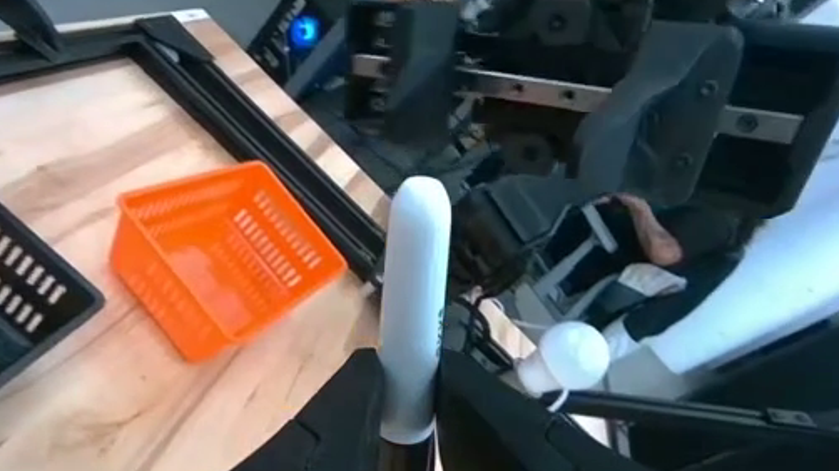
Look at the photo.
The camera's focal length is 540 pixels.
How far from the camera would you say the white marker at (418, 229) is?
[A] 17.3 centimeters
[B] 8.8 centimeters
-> B
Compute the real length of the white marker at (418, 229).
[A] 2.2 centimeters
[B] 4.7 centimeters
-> B
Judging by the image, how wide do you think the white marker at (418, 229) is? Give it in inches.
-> 0.4 inches
